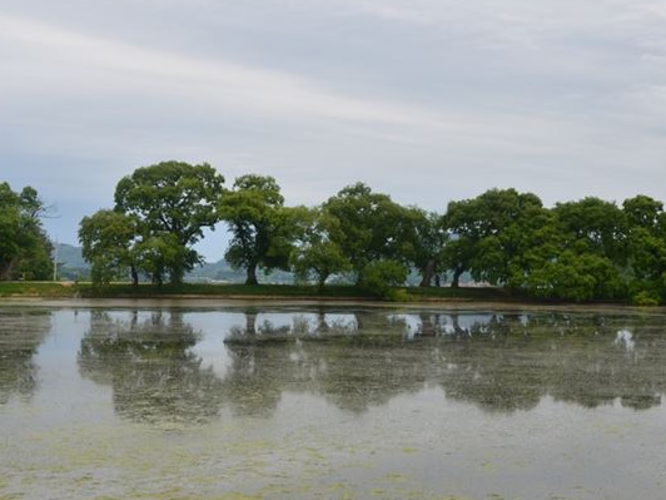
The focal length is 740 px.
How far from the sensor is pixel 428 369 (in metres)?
18.8

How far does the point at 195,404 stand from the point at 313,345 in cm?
1093

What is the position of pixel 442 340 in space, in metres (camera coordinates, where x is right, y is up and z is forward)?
(3.95, -3.25, 26.72)

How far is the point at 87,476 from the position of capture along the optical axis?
28.6 ft

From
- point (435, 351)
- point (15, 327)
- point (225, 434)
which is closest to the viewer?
point (225, 434)

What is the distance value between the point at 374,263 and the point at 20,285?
2910 cm

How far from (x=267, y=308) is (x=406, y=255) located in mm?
21745

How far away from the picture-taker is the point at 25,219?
66.9 meters

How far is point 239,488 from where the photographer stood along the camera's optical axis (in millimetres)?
8398

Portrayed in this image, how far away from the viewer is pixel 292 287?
214 ft

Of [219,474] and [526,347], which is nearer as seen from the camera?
[219,474]

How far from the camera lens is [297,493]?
8.27 m

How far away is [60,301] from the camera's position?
5314 cm

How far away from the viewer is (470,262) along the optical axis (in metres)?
62.1

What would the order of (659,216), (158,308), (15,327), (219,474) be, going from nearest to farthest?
(219,474), (15,327), (158,308), (659,216)

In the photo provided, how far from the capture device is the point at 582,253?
190 feet

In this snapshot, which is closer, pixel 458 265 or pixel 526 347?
pixel 526 347

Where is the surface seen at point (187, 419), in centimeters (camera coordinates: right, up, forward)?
(-239, -277, 1206)

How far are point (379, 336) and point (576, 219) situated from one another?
124ft

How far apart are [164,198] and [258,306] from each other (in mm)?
18312

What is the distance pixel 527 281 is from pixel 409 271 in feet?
36.0

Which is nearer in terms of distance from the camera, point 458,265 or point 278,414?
point 278,414

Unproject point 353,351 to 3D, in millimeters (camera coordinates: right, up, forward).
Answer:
(626, -3083, 22473)
